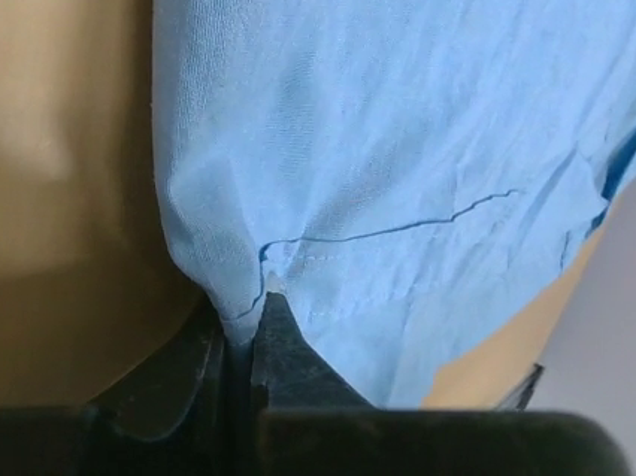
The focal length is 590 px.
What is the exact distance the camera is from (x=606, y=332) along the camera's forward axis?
0.771 m

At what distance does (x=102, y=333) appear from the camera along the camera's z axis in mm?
125

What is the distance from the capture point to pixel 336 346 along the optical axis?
0.198 m

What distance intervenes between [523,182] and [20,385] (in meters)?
0.232

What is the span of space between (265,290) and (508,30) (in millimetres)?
116

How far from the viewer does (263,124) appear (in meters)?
0.116

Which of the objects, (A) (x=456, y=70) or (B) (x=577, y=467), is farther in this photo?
(A) (x=456, y=70)

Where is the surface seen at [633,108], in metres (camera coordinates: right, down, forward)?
(0.205, -0.084, 0.395)

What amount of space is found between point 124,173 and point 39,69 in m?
0.027

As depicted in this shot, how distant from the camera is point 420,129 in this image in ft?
0.560

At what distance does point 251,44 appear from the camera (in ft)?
0.339

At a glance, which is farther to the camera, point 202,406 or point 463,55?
point 463,55

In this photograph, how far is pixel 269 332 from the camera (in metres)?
0.111

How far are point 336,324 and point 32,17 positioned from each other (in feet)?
0.427

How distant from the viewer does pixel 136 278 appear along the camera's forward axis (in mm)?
126

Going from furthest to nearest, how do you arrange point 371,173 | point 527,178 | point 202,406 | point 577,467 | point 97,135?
point 527,178
point 371,173
point 97,135
point 202,406
point 577,467

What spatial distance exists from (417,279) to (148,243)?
123 millimetres

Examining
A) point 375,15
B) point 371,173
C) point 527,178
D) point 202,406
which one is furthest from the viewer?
point 527,178

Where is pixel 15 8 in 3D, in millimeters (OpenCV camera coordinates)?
(-44, -34, 82)

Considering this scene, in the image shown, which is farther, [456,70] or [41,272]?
[456,70]

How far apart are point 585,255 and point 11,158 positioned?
0.733 m

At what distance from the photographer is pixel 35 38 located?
8.6cm

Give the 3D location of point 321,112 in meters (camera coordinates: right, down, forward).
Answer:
(0.001, -0.028, 0.129)
